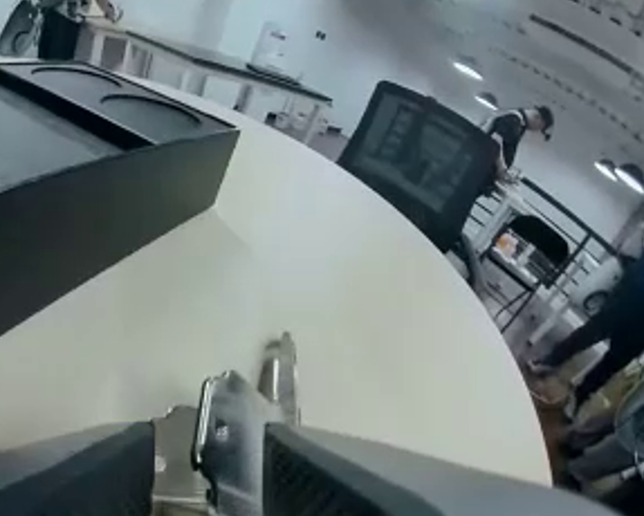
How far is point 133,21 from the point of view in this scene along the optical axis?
2.189 meters

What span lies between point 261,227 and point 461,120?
1.084 metres

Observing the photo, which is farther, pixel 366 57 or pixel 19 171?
pixel 366 57

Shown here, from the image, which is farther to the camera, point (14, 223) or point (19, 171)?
point (19, 171)

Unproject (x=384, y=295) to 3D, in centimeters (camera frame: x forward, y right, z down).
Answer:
(34.0, 6.2, 3.6)

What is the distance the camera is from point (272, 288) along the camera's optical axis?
0.256 metres

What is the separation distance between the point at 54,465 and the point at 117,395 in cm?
8.2

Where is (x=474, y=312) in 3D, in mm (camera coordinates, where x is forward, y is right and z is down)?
(428, 192, 67)

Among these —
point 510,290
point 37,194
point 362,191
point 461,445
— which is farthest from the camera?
point 510,290

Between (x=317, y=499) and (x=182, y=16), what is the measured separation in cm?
356.5

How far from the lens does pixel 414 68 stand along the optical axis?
4438 mm

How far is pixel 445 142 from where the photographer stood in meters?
1.150

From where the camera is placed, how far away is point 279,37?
3373 mm

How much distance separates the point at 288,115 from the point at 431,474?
4.488m

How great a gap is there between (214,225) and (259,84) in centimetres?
174.7

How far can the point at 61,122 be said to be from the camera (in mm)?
174

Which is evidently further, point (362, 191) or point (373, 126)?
point (373, 126)

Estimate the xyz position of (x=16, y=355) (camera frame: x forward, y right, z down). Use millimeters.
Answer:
(108, -135, 47)

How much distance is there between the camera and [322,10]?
11.706ft

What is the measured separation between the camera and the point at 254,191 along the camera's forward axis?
381 mm

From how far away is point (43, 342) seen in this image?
122 millimetres

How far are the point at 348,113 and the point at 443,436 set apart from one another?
5.088 metres

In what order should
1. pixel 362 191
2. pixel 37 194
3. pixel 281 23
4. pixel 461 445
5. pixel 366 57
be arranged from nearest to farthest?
pixel 37 194
pixel 461 445
pixel 362 191
pixel 281 23
pixel 366 57
